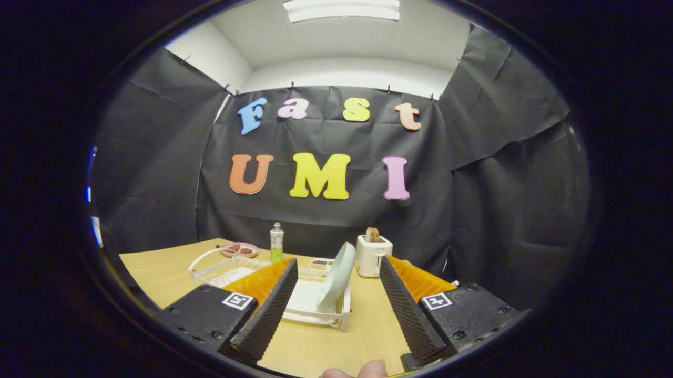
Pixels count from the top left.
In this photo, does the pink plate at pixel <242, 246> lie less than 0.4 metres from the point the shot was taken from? no
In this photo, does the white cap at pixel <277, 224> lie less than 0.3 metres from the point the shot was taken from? no
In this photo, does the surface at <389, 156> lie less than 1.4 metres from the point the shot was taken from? yes
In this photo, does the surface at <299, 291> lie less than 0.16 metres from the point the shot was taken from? no
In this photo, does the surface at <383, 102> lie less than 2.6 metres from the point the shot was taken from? yes
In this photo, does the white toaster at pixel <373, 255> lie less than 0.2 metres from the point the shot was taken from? no
